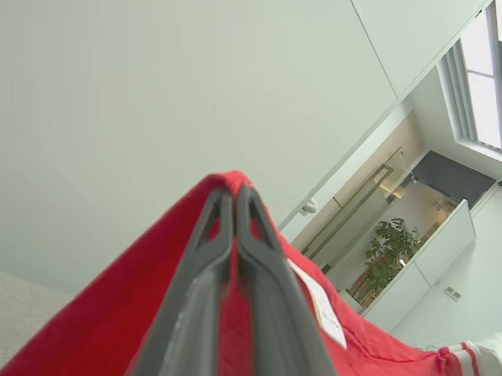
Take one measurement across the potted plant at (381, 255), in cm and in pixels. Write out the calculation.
Real span ≈ 74.6 cm
Endpoints: (365, 276), (406, 225)
Span in pixels = √((406 - 365)² + (276 - 225)²) = 65 px
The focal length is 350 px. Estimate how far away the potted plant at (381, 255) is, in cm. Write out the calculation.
Distance = focal length × real span / span in pixels = 350 × 74.6 / 65 = 401.7 cm
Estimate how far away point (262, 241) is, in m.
0.087
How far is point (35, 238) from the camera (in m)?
0.752
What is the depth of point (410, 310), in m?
3.207
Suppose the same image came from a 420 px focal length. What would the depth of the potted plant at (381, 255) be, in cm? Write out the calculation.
Distance = focal length × real span / span in pixels = 420 × 74.6 / 65 = 482.0 cm
